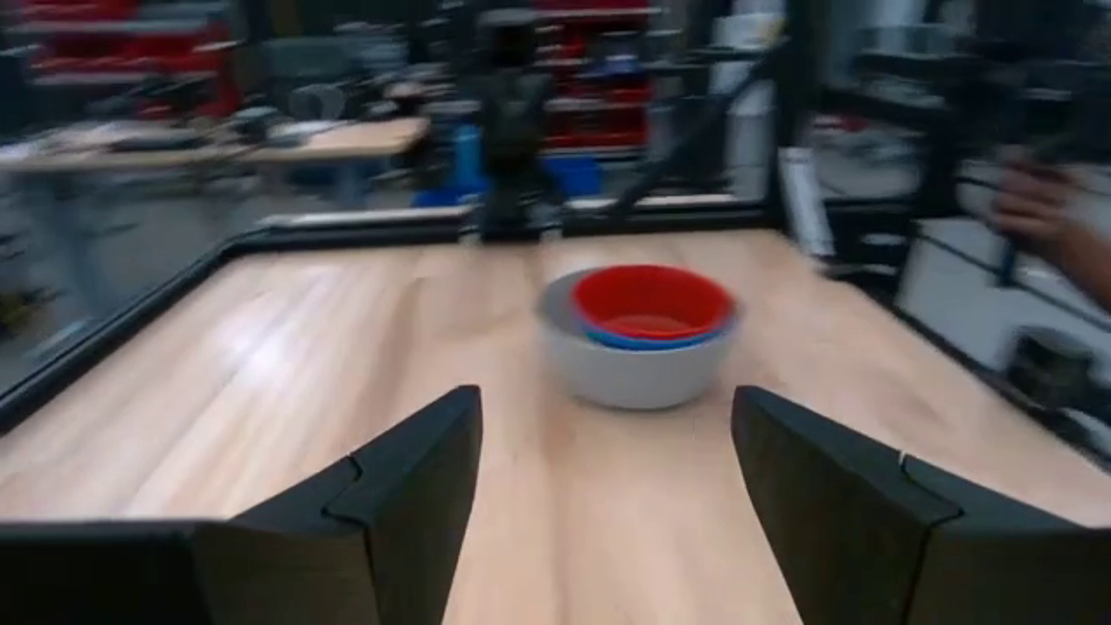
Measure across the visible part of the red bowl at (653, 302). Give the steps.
Real size: about 12.1 cm
Edge pixels: (573, 302), (733, 302)
Apparent size = 733 - 573 = 160 px
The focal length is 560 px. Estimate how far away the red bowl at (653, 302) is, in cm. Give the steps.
Distance = focal length * real size / apparent size = 560 * 12.1 / 160 = 42.4 cm
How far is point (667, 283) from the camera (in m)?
0.463
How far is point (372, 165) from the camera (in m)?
2.478
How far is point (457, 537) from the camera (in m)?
0.091
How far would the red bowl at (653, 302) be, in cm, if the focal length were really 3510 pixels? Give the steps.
Distance = focal length * real size / apparent size = 3510 * 12.1 / 160 = 265.4 cm
